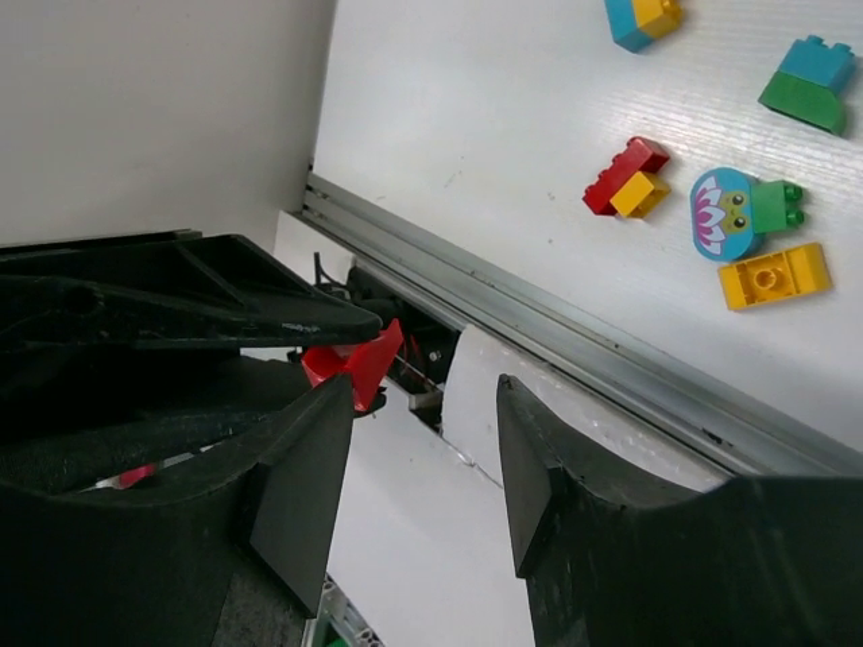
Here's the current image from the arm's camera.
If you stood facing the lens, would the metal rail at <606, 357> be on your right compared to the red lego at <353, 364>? no
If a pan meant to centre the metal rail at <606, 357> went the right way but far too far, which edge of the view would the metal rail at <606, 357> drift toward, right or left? left
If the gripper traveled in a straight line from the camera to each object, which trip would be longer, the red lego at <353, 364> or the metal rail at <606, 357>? the metal rail
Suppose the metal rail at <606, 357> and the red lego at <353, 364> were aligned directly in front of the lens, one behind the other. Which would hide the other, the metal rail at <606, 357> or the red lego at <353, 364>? the red lego
